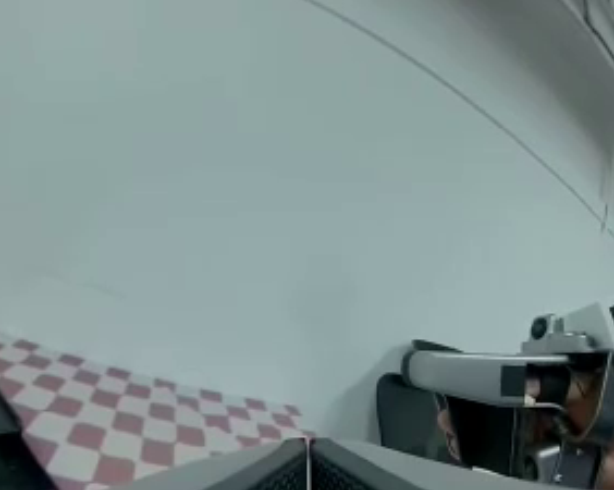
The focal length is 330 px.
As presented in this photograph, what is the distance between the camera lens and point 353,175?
3.534 feet

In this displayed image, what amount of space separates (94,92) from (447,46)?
1.330m

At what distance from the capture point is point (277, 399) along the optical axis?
986 mm

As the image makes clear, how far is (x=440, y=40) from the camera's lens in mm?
1226

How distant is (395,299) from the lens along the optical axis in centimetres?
112.7

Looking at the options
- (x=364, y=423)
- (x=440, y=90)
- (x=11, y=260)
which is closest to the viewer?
(x=11, y=260)

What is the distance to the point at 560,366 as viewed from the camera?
157mm

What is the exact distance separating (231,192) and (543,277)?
150.8 centimetres

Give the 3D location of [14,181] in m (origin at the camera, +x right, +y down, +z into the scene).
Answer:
(-0.818, -0.193, 0.741)

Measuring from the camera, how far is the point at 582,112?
1613 millimetres

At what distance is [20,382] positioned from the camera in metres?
0.545

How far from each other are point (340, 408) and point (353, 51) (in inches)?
49.80

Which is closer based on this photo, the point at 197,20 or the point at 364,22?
the point at 197,20

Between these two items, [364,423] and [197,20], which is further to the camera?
[364,423]

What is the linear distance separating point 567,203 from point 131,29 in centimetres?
208.2

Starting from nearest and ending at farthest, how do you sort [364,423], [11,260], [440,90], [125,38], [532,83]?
[11,260] < [125,38] < [364,423] < [440,90] < [532,83]

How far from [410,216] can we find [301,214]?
409 millimetres

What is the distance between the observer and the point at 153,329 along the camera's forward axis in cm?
86.8

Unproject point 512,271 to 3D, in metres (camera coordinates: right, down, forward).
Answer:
(0.930, 0.106, 1.343)

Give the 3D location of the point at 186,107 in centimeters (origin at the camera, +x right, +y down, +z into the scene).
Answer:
(-35.2, -40.7, 90.7)

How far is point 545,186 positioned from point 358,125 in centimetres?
107.9

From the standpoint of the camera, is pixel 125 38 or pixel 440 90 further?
pixel 440 90

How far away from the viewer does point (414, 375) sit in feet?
0.558
